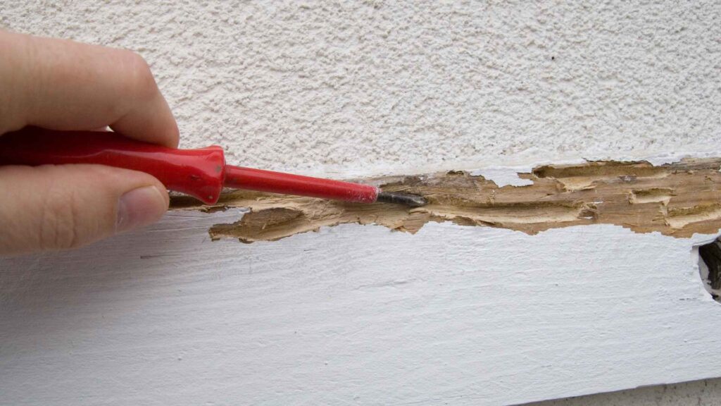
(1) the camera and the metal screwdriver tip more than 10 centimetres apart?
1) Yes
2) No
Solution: 1)
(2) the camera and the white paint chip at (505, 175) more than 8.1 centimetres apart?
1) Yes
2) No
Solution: 1)
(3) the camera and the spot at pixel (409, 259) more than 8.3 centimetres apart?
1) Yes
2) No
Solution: 1)
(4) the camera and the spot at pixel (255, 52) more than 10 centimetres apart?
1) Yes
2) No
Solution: 1)
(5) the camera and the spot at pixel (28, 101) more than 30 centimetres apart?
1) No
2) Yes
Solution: 1)
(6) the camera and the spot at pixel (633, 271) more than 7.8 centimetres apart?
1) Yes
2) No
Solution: 1)
